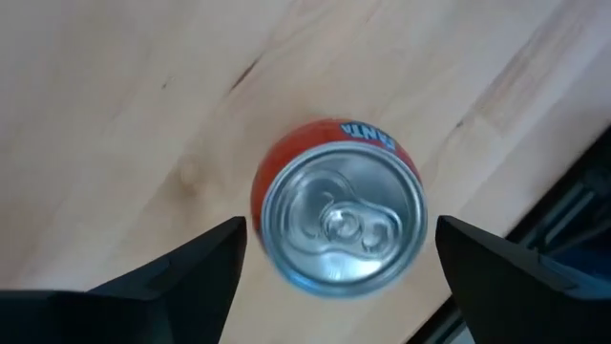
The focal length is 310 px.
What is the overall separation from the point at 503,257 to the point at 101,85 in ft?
0.753

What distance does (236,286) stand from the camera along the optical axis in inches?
3.82

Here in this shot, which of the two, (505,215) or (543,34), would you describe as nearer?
(543,34)

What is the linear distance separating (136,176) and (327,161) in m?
0.160

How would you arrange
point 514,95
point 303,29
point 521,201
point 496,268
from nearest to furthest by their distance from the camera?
point 496,268, point 303,29, point 514,95, point 521,201

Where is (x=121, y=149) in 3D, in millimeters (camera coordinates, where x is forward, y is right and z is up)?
(206, -125, 18)

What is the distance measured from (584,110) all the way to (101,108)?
1.105 ft

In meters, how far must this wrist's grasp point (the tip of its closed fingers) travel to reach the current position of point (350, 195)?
0.014

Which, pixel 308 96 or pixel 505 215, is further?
pixel 505 215

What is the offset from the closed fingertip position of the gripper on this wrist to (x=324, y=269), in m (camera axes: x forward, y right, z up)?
(0.010, -0.004, -0.017)

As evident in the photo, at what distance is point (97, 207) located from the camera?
215mm

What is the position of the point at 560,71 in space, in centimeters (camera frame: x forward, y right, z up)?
(21.5, 17.7, 7.3)

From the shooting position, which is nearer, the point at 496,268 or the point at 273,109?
the point at 496,268

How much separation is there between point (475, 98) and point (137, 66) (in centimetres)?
22.7

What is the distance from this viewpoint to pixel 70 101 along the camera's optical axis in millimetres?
196

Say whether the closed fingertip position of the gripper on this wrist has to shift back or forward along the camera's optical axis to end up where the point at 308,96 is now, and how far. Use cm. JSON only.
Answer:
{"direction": "forward", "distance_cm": 9.7}

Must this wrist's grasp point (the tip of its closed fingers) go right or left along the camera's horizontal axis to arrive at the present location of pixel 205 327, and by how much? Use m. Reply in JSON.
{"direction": "left", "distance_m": 0.036}

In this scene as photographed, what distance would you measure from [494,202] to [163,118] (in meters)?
0.247

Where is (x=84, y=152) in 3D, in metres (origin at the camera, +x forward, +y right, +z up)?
(0.205, -0.150, 0.016)

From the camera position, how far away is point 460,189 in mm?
231

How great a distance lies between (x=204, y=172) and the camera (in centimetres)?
21.4

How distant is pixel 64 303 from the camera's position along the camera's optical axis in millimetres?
38

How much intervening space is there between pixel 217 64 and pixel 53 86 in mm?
104

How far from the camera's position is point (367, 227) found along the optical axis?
118 millimetres

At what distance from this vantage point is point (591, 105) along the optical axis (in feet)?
0.731

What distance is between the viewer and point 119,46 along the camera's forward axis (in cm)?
19.0

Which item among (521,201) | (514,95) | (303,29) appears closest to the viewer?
(303,29)
